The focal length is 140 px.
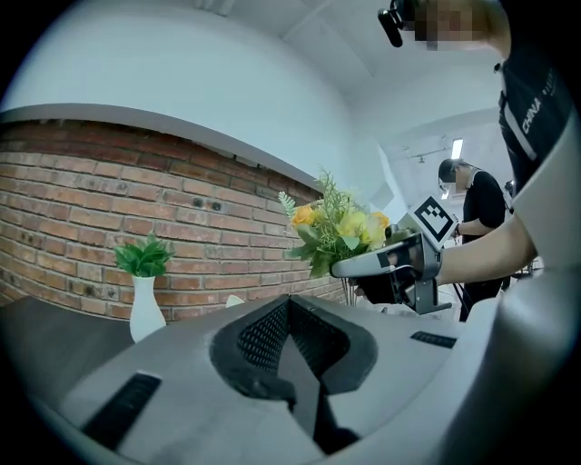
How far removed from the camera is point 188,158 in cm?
42.4

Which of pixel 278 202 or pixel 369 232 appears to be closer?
pixel 369 232

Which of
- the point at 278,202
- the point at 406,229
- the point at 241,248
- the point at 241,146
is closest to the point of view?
the point at 406,229

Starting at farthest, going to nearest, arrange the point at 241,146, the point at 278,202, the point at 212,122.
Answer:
1. the point at 278,202
2. the point at 241,146
3. the point at 212,122

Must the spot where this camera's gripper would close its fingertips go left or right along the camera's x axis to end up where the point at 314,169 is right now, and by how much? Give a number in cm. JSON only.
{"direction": "right", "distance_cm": 12.1}

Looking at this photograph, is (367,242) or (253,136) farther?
(253,136)

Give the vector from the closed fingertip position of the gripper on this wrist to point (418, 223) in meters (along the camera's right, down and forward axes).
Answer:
(0.154, -0.062, 0.027)

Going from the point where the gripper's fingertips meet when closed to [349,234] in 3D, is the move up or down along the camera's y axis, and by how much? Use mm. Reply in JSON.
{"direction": "up", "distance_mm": 48}

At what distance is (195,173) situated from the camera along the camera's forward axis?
445 mm

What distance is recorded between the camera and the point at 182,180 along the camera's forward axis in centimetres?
41.4

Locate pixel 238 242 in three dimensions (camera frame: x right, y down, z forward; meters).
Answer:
(-0.217, 0.048, 0.547)

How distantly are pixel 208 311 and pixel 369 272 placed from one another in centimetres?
56.6

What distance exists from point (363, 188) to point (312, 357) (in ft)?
4.243

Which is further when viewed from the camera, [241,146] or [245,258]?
[245,258]

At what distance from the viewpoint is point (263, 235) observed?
2.062ft

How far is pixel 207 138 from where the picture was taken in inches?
15.74

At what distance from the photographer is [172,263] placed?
38.1cm

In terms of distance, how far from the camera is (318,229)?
175 mm

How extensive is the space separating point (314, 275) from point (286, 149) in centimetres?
58.4

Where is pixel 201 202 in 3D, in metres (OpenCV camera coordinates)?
(-0.336, -0.108, 0.462)

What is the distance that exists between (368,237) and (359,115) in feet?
6.251

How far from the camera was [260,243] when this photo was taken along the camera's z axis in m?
0.612

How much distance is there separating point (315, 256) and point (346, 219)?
6.4cm

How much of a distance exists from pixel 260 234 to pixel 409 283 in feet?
1.842

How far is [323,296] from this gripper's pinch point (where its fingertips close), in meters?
0.901

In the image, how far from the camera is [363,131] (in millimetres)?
1204

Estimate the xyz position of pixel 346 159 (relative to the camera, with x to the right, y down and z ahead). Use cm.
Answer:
(45.0, -57.5, 98.8)
